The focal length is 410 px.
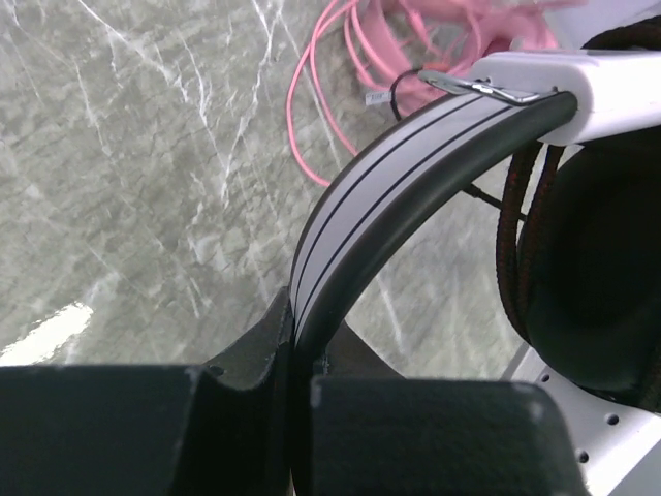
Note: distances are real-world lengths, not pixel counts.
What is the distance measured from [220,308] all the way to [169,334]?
4.0cm

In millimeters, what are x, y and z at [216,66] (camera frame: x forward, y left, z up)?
(336, 94, 154)

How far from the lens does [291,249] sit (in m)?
0.337

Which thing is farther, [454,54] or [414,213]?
[454,54]

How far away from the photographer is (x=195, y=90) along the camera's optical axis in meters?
0.325

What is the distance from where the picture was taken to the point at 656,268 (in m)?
0.118

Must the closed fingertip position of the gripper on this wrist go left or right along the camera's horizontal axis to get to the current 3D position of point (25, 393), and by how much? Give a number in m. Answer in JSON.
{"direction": "left", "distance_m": 0.018}

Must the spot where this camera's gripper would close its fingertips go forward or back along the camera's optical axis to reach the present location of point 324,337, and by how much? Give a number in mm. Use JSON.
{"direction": "back", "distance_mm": 62}

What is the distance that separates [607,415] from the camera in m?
0.141

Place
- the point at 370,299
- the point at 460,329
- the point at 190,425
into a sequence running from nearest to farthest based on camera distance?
the point at 190,425 → the point at 370,299 → the point at 460,329

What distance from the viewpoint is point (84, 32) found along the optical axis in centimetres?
29.6

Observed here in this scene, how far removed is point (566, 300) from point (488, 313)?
11.74 inches

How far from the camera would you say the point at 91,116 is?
0.945 ft

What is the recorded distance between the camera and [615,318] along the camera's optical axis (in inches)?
5.00

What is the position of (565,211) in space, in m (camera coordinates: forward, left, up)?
(0.138, -0.081, 0.013)

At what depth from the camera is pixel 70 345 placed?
10.21 inches

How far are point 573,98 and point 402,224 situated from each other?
0.047 m

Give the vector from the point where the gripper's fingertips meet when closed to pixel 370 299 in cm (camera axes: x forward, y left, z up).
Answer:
(21.3, -4.3, -2.6)

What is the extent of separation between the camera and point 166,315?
0.287m

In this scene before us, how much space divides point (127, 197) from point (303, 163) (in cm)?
14.3

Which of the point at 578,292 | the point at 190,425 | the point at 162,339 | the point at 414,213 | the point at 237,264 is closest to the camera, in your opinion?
the point at 190,425

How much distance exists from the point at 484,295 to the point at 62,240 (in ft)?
1.243

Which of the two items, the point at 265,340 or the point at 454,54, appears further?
the point at 454,54

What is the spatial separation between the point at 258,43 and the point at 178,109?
100mm

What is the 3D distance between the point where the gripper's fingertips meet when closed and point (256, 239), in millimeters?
186

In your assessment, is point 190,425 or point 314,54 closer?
point 190,425

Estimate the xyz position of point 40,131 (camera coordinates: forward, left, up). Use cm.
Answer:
(27.3, 19.7, 8.1)
